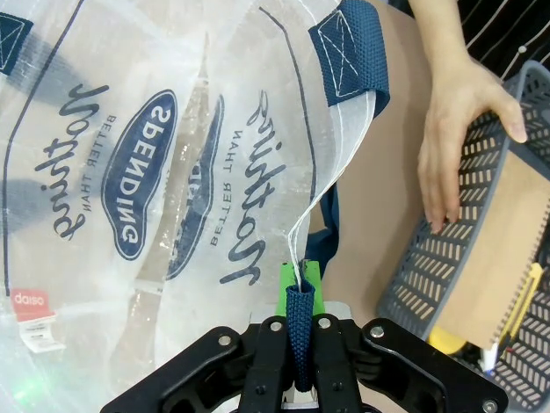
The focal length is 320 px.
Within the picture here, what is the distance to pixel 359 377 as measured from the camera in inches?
3.75

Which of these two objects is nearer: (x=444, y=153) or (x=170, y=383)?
(x=170, y=383)

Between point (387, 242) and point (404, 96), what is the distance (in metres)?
0.171

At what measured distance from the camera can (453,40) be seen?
242mm

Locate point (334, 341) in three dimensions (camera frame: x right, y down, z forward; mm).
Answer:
(18, 42, 92)

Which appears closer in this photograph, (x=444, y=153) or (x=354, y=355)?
(x=354, y=355)

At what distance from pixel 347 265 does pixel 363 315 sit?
0.204 feet

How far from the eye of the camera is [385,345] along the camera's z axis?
3.39 inches

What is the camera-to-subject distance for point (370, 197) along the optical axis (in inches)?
13.14

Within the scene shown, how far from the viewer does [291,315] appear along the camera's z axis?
0.111 metres

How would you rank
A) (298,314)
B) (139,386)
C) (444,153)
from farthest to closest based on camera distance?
(444,153)
(298,314)
(139,386)

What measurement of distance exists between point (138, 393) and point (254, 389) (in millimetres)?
33

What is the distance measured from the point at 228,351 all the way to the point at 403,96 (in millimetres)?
344

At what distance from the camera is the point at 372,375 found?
0.300 ft

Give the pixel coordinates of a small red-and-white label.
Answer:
(28, 305)

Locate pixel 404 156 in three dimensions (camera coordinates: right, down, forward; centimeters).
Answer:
(14.7, -5.7, 33.8)

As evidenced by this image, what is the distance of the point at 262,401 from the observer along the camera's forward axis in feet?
0.230

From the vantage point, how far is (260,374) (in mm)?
80
